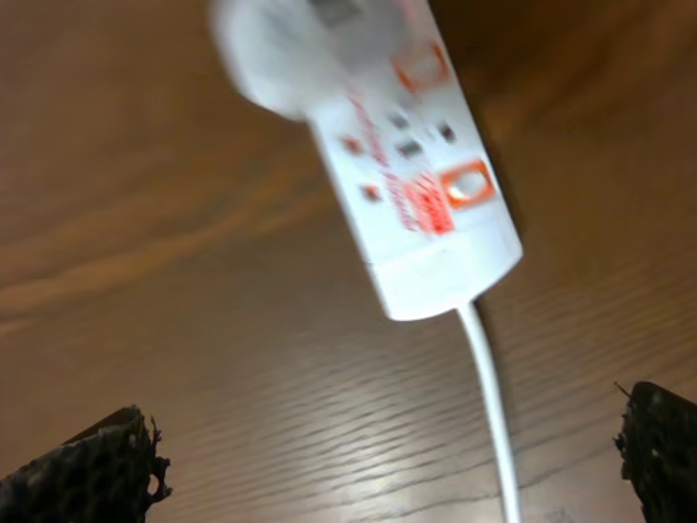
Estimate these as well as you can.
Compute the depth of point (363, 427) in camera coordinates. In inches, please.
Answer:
9.5 in.
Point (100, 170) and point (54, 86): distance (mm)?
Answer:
51 mm.
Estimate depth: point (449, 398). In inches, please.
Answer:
9.1 in.
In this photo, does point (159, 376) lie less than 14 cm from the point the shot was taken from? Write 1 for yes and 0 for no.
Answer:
0
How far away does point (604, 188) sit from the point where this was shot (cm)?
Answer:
20.6 cm.
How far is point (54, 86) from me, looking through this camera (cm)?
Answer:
25.6 cm.
